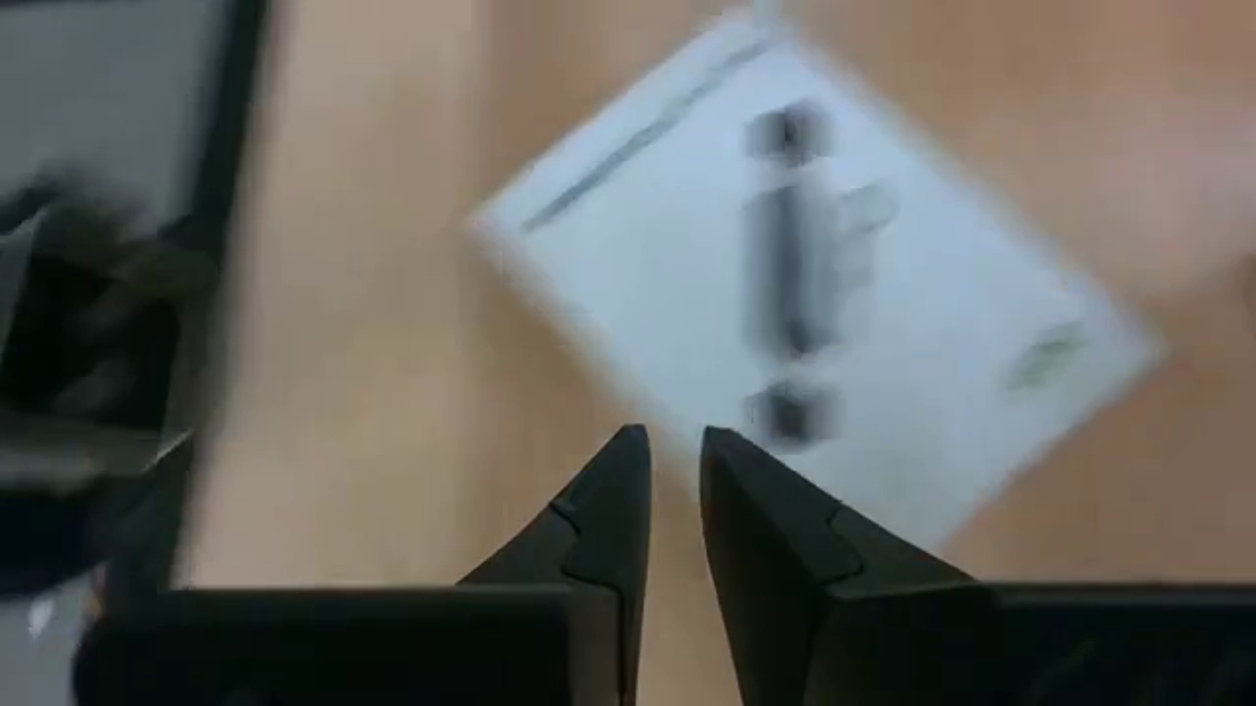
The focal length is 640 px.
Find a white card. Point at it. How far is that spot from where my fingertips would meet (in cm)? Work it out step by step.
Where the fingertips would meet: at (686, 462), depth ~ 10.9 cm
White card: at (988, 352), depth ~ 13.7 cm
Forward = object depth - fingertip depth = 13.7 - 10.9 = 2.8 cm
Right of the fingertips ~ 6.8 cm
Down from the fingertips ~ -1.9 cm
Total distance = sqrt(forward**2 + right**2 + down**2) = sqrt(2.8**2 + 6.8**2 + (-1.9)**2) = 7.6 cm
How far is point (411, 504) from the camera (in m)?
0.14
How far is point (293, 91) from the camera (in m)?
0.18
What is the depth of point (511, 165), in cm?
16.3
